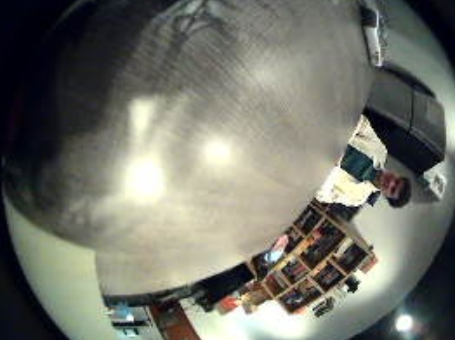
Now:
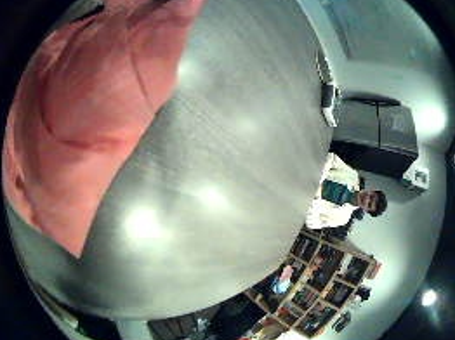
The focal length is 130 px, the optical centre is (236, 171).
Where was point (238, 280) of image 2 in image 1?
[189, 271]
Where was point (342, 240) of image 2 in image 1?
[347, 221]
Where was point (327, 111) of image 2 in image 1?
[371, 34]
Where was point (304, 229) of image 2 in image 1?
[309, 199]
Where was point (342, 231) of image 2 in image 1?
[350, 212]
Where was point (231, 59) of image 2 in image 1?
out of view
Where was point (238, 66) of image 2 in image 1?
out of view
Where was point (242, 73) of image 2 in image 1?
out of view
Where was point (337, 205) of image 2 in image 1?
[357, 180]
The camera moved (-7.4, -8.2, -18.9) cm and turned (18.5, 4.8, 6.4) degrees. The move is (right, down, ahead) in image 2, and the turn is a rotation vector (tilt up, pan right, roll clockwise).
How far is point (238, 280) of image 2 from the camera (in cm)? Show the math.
In image 1: (189, 271)
Lens distortion: too large to triangulate
Estimated depth ≈ 29.2 cm
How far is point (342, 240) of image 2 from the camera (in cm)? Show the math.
In image 1: (347, 221)
Lens distortion: too large to triangulate
Estimated depth ≈ 132.9 cm
